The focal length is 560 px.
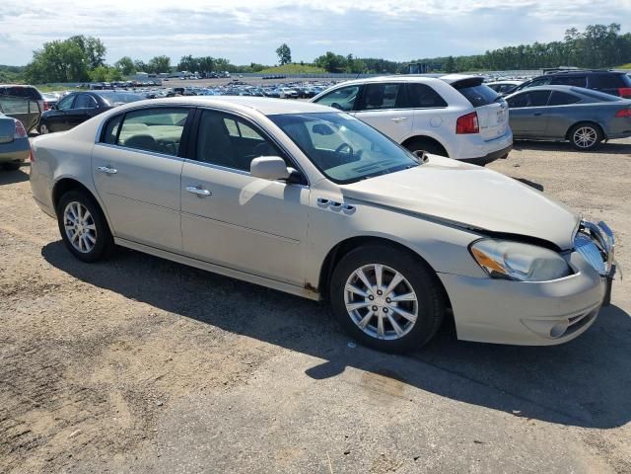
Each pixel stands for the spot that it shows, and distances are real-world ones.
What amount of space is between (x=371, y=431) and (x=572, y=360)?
1.54m

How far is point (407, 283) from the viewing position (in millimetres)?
3451

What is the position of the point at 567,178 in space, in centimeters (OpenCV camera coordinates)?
(427, -99, 948)

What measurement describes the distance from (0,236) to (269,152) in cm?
389

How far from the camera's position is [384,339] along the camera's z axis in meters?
3.63

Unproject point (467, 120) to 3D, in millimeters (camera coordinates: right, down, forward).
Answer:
(2186, -1662, 8031)

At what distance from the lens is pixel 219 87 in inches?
3130

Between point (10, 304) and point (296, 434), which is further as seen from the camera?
point (10, 304)

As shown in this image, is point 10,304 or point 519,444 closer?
point 519,444

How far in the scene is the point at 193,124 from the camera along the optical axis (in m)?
4.46

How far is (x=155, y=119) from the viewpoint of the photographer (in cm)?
475

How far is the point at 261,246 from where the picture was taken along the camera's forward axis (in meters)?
4.01

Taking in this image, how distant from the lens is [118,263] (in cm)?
529

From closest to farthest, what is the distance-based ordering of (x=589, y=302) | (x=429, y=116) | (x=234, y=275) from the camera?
1. (x=589, y=302)
2. (x=234, y=275)
3. (x=429, y=116)

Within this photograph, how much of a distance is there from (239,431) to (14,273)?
328 centimetres

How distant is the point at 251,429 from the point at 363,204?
1.55m

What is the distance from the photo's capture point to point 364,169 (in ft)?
13.6

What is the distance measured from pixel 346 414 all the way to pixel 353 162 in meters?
1.94

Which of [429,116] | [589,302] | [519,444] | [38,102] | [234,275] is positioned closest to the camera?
[519,444]

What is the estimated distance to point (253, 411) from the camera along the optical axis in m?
3.04

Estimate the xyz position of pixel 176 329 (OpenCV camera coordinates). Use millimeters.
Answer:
(-993, 661, 4012)

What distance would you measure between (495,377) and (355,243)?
3.93 ft
